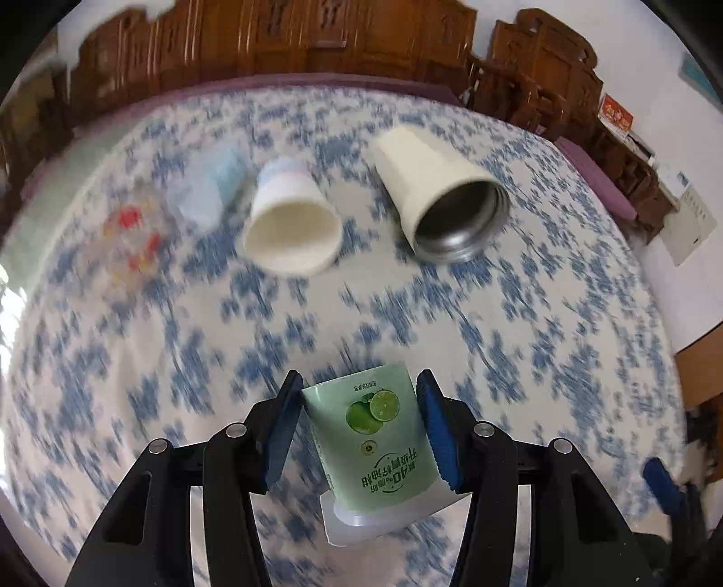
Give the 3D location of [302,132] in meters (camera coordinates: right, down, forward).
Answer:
(-0.082, -0.246, 0.328)

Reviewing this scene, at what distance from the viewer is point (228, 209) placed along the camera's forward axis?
24.1cm

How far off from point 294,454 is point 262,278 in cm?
13.3

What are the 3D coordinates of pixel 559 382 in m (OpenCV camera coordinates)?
(0.176, 0.067, 0.194)

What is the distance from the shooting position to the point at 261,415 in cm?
8.0

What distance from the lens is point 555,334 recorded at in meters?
0.217

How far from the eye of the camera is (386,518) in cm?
8.5

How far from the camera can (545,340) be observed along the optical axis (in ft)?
0.699

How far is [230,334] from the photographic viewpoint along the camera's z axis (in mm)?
183

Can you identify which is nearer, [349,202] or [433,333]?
[433,333]

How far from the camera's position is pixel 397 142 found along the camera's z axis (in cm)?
22.2

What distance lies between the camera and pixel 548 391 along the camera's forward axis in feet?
0.620

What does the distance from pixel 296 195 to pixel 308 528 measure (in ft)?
0.687

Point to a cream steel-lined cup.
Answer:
(441, 199)

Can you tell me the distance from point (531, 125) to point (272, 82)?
35.35 inches

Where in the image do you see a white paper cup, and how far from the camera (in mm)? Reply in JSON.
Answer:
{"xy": [292, 224], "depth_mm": 182}

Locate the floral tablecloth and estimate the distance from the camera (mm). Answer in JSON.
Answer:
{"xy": [407, 316], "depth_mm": 207}

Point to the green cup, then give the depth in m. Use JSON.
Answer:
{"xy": [377, 436], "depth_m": 0.097}

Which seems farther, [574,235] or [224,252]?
[574,235]

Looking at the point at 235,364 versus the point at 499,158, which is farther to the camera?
the point at 499,158

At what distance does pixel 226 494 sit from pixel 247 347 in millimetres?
144
